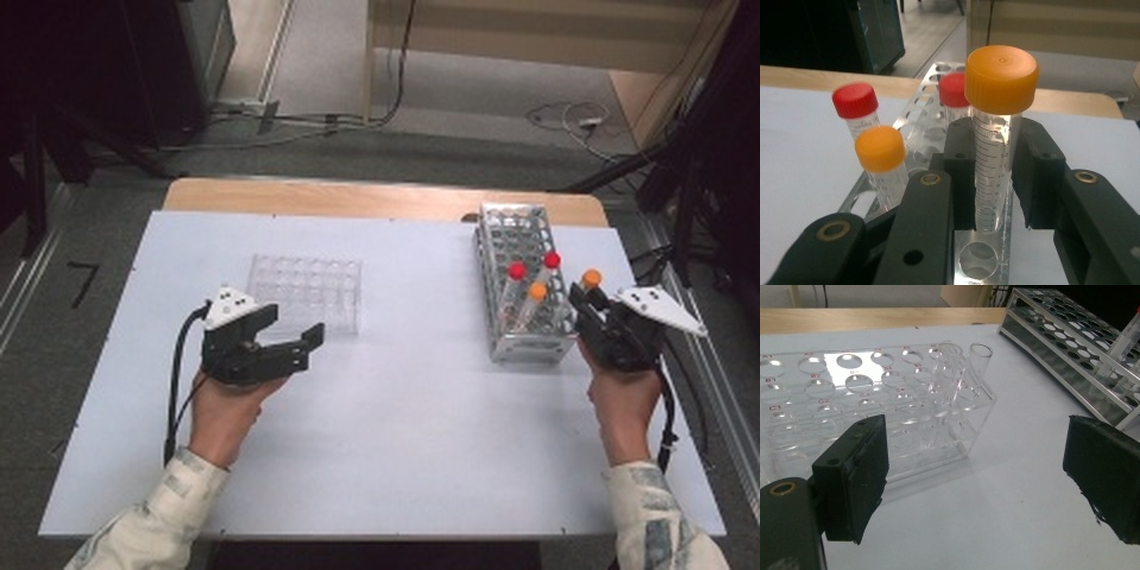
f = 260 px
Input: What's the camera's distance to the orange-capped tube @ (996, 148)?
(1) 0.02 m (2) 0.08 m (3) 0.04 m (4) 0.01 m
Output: 2
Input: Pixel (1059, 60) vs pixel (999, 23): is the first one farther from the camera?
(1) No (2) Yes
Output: 2
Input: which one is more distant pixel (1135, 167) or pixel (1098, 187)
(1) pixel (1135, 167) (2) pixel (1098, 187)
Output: 1
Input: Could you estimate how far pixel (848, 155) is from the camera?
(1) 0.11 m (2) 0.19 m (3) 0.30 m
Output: 3
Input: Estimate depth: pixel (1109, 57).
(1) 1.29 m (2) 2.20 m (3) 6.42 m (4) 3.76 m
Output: 1
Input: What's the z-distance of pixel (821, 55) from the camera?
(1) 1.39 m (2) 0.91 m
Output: 1
